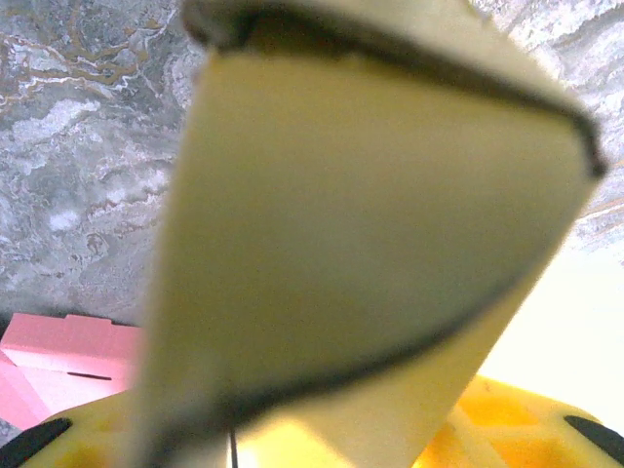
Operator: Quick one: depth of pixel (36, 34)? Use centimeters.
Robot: 17.6
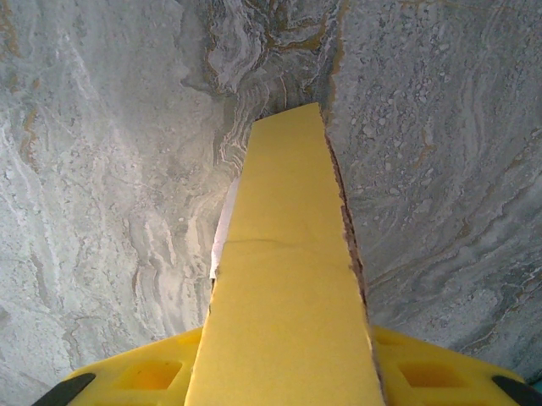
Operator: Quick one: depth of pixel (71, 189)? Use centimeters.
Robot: 16.9
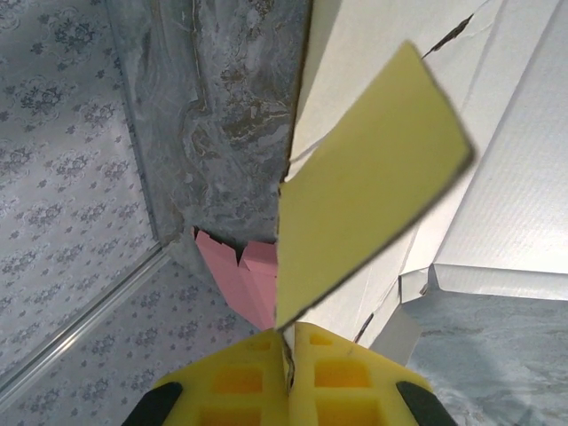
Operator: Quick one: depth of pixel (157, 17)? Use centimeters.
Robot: 36.4
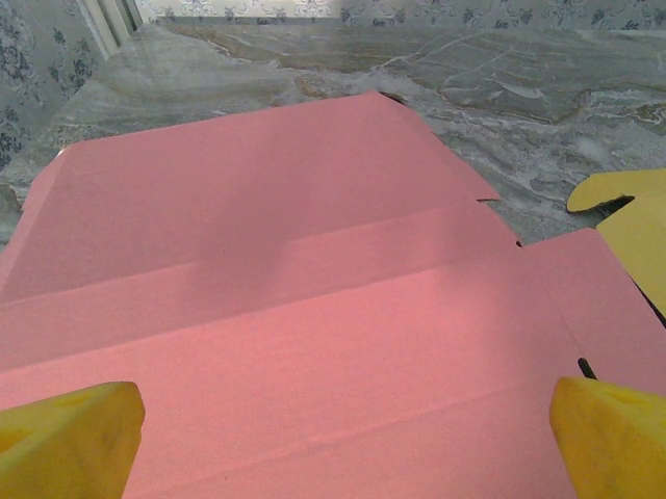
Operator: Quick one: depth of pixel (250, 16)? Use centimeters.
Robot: 40.3
